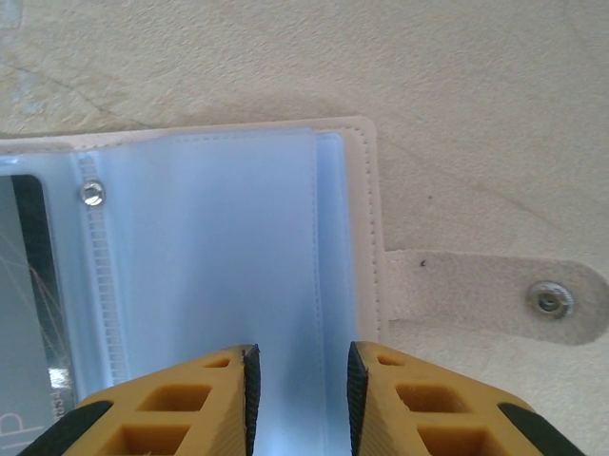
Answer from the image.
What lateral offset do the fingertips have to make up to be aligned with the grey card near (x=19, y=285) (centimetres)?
left 7.4
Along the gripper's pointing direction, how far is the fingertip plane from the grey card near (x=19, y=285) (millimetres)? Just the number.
9
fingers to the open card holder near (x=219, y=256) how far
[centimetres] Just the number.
3.6
